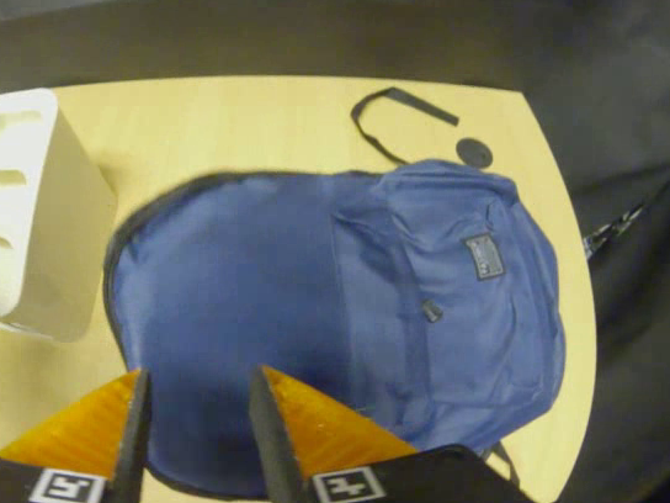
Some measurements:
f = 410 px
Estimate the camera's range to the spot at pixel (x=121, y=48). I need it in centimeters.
46.5
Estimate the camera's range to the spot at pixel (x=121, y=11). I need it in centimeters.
39.0
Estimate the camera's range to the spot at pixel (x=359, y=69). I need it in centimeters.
55.4
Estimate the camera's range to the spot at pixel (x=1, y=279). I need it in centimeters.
24.4
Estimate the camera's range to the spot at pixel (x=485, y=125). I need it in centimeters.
55.5
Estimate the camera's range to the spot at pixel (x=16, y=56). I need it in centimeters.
43.3
